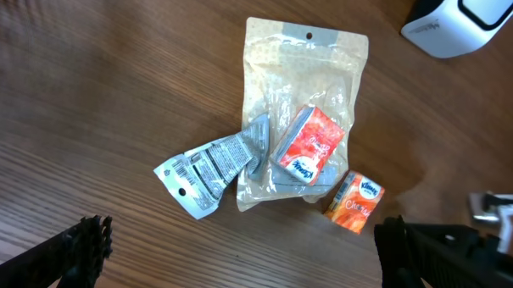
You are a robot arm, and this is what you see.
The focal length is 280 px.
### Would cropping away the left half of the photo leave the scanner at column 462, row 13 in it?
yes

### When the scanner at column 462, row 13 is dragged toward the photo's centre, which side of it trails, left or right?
right

